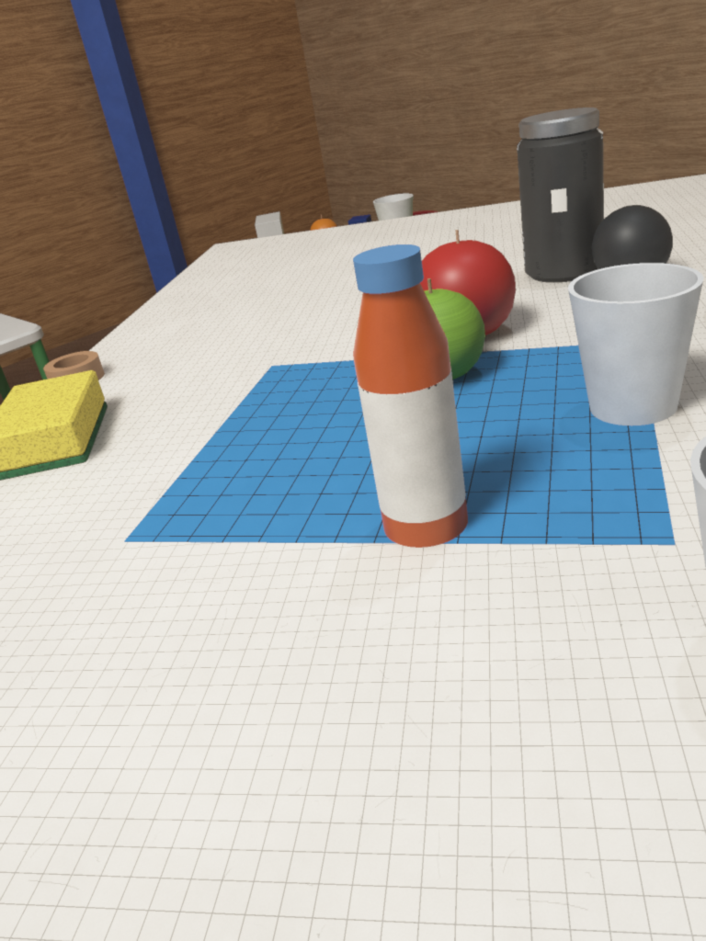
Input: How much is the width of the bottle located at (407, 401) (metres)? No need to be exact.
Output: Around 0.04 m.
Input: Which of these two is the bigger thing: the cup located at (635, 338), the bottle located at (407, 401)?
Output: The bottle.
